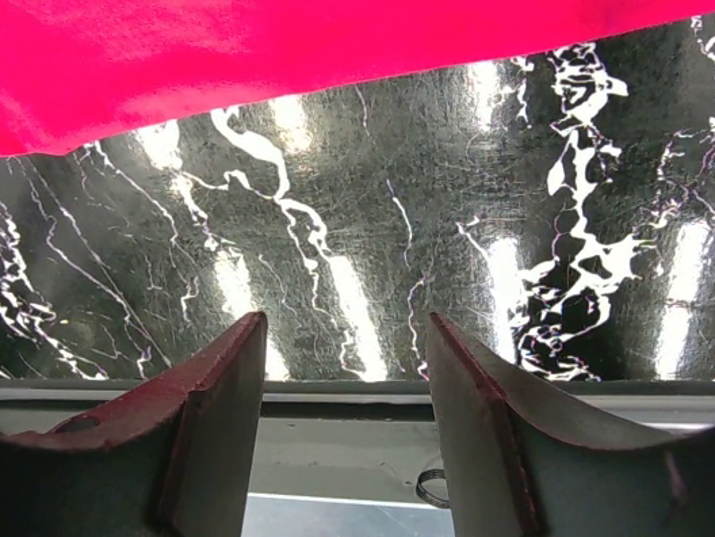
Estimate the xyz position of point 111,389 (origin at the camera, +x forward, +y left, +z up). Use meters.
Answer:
(0.402, 0.187, -0.092)

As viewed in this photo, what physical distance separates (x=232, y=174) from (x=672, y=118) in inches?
7.17

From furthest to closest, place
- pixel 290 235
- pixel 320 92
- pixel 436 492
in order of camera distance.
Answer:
1. pixel 436 492
2. pixel 290 235
3. pixel 320 92

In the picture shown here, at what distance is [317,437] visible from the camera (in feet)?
1.29

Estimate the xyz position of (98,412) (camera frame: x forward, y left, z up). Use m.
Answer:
(0.082, 0.040, -0.022)

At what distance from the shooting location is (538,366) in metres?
0.30

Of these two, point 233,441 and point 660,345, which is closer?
point 233,441

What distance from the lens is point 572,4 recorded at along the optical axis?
0.17m

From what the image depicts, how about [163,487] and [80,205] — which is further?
[80,205]

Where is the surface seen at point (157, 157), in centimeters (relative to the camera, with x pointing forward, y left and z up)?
(24.5, 9.4, 5.2)

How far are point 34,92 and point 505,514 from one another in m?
0.23

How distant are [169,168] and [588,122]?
0.602 feet

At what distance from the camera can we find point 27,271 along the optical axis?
320mm

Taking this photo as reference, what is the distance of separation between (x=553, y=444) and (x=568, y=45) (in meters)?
0.16

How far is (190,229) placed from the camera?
27.3 cm

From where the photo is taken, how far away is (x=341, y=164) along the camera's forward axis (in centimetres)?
23.2

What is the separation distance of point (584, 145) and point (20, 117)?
0.23m

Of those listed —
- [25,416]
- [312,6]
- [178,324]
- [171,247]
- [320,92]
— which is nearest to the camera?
[312,6]

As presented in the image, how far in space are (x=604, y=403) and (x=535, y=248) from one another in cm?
12.6

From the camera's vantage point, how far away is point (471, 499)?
0.329ft

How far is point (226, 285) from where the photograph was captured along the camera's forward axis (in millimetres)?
298

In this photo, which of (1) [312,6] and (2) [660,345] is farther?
(2) [660,345]

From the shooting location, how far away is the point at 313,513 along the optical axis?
48.8 cm
